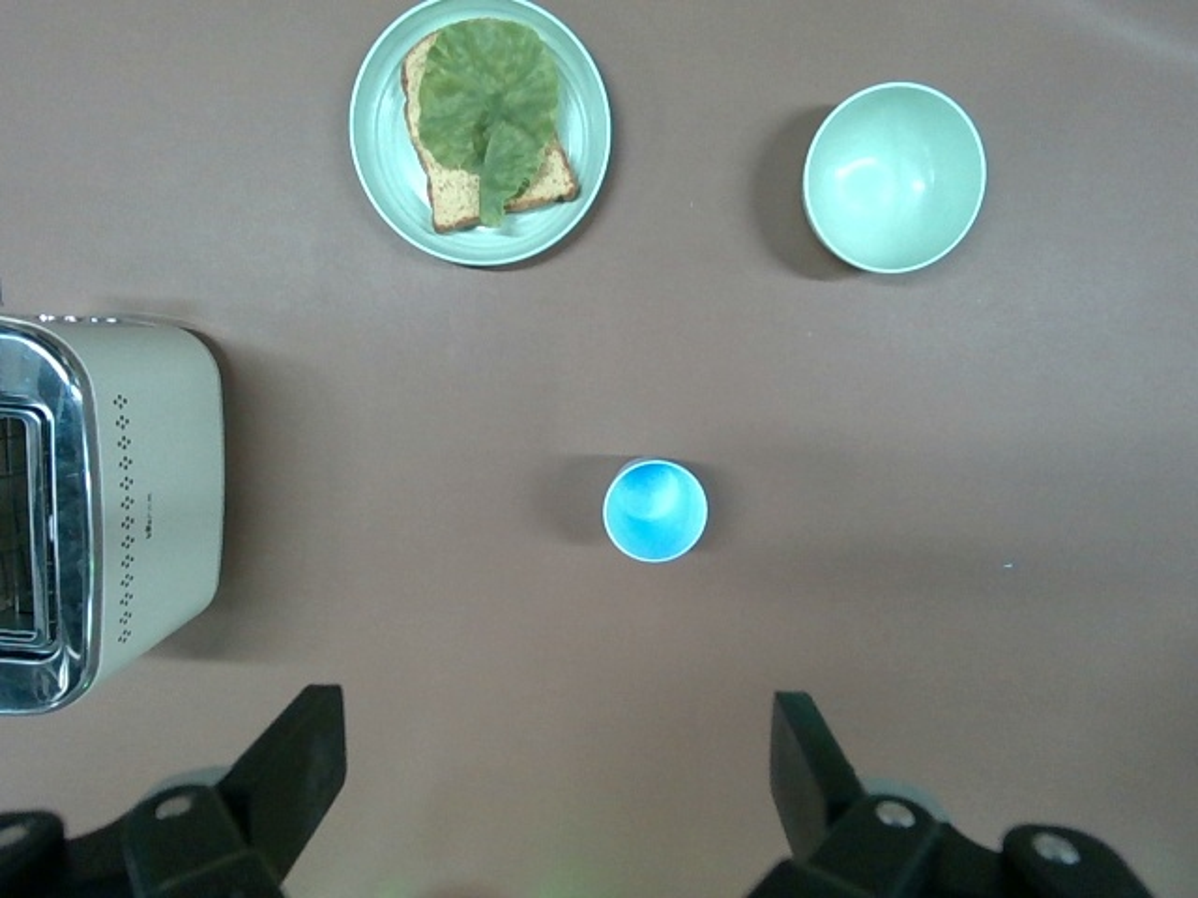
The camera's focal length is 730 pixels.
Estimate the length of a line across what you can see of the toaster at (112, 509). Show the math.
Real size ≈ 24.2 cm
Opposite edges: (112, 318), (112, 672)
Apparent size = 672 − 318 = 354 px
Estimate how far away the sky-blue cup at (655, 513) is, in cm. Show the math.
Real size ≈ 8.7 cm
Opposite edges: (655, 459), (655, 562)
Apparent size = 562 − 459 = 103 px
Distance = focal length × real size ÷ apparent size = 730 × 8.7 ÷ 103 = 61.7 cm
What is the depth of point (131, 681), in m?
0.643
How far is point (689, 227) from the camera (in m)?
0.587
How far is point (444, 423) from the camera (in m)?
0.610
